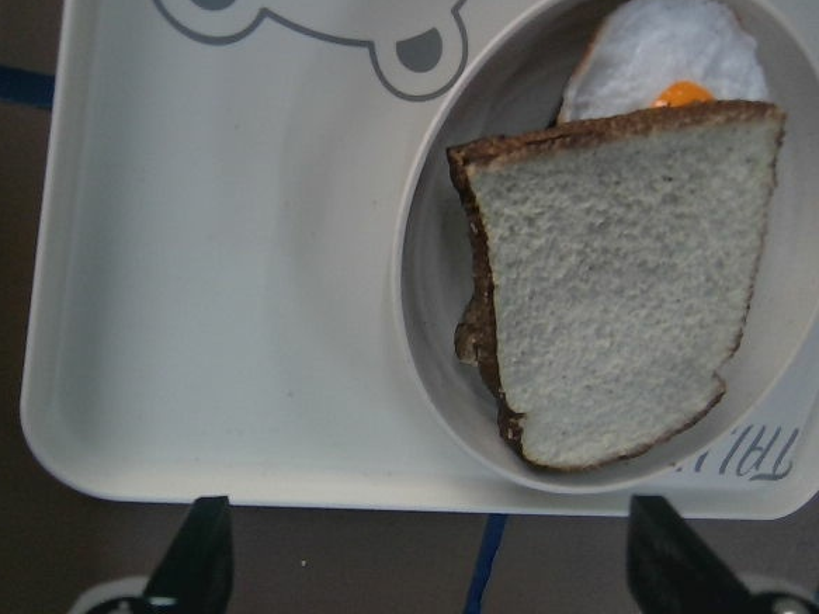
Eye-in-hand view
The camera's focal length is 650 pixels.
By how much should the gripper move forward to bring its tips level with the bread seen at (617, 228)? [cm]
~6.5 cm
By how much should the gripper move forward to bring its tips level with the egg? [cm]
~7.3 cm
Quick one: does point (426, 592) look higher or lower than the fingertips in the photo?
Lower
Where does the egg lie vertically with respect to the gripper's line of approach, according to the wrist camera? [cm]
Up by 12.8 cm
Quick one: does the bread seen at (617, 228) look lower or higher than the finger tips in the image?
Higher
